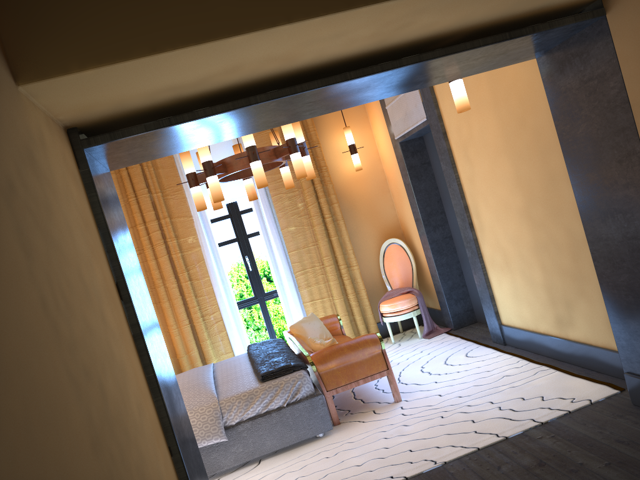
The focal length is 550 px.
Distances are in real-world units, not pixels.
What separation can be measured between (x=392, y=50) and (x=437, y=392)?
2.86m

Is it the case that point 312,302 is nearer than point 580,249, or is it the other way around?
point 580,249

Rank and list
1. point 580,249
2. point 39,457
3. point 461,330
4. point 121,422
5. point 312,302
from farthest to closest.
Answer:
point 312,302, point 461,330, point 580,249, point 121,422, point 39,457

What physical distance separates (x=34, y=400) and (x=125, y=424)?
665 millimetres

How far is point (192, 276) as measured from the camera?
20.5 ft

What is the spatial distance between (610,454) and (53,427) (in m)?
2.75

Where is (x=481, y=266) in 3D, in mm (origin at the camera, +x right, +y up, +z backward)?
(1475, -136, -5058)

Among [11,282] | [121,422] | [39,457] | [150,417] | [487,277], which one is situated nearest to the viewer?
[39,457]

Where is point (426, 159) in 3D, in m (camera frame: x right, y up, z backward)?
(1.17, 1.01, -6.10)

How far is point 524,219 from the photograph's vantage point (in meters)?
4.22

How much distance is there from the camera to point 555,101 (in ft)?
10.3

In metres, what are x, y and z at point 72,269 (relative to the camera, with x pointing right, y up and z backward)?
(-0.72, -0.05, -1.60)

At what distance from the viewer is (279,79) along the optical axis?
2.37 meters

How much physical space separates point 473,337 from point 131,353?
4.28 m

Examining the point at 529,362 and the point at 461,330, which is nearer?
the point at 529,362

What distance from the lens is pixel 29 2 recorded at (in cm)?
163

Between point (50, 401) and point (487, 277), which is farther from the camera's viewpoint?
point (487, 277)

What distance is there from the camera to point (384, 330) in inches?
268

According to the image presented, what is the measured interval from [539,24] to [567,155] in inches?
35.5

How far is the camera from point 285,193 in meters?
6.45

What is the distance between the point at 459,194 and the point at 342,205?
1.96 m

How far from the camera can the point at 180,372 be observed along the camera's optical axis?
245 inches

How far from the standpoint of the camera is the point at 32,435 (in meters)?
0.98
